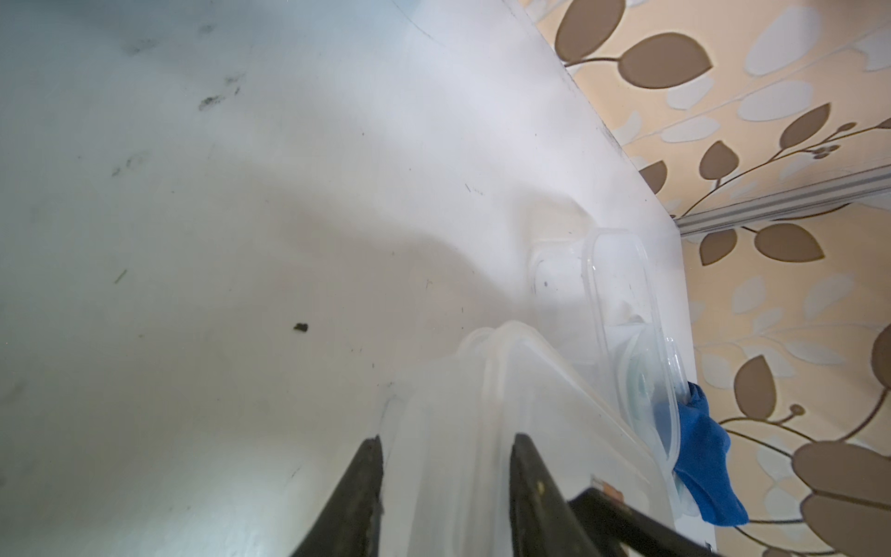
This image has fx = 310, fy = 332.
Question: Can you see if the blue cloth seen at [700, 469] is left of the fingertips?
Answer: no

Question: what depth is the blue cloth seen at [700, 469] at
Report lengths in cm. Digits only.
Answer: 37.5

